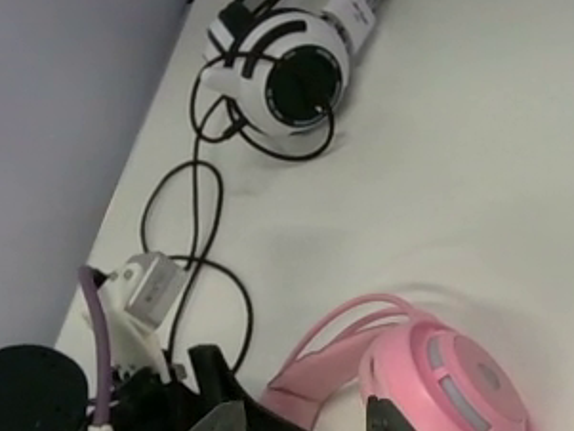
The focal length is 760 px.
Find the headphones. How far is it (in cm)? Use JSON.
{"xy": [279, 63], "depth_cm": 56.2}
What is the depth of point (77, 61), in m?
0.858
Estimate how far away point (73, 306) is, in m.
0.816
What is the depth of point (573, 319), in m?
0.425
